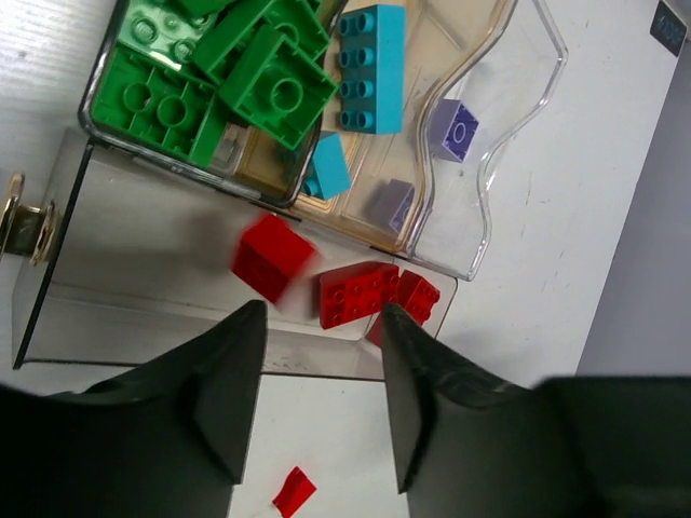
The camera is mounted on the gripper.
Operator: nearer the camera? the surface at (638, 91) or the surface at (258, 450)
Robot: the surface at (258, 450)
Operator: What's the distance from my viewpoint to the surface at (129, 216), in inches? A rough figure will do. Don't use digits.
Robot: eight inches
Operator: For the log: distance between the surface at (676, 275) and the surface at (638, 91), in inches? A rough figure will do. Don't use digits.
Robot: eleven inches
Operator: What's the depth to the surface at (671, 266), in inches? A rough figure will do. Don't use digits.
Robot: twenty-three inches
